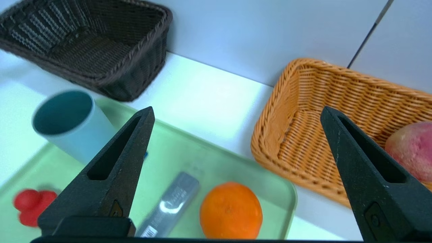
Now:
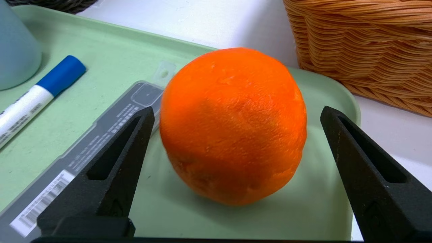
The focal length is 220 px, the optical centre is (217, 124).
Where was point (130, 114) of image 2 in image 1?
[178, 194]
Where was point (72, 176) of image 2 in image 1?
[153, 229]
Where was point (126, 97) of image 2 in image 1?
[175, 182]
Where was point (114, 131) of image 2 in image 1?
[171, 204]
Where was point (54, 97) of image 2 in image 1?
hidden
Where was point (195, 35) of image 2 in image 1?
[212, 126]
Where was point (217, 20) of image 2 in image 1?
[226, 112]
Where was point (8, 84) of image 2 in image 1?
hidden
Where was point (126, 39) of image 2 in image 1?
[169, 129]
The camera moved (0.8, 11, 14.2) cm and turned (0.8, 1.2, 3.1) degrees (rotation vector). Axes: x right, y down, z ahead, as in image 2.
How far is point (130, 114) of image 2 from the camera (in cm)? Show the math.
Same point in image 1: (178, 194)
Lens distortion: small
Corrected for the turn = (178, 194) rotated by (-0.8, -1.2, -3.1) degrees = (177, 200)
Shift in y = 200 - 114 = 86 px
Pixels from centre = 200 - 124 = 76 px
Depth = (focal length × move down - pixels from centre × move ahead) / shift = (220 × 11 - 76 × 14.2) / 86 = (2420 - 1079.2) / 86 = 1340.8 / 86 = 15.6 cm
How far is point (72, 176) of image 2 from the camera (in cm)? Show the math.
Same point in image 1: (153, 229)
Lens distortion: small
Corrected for the turn = (153, 229) rotated by (-0.8, -1.2, -3.1) degrees = (153, 237)
Shift in x = 153 - 72 = 81 px
Pixels from centre = 153 - 217 = -64 px
Depth = (focal length × move right - pixels from centre × move ahead) / shift = (220 × 0.8 - (-64) × 14.2) / 81 = (176 - (-908.8)) / 81 = 1084.8 / 81 = 13.4 cm
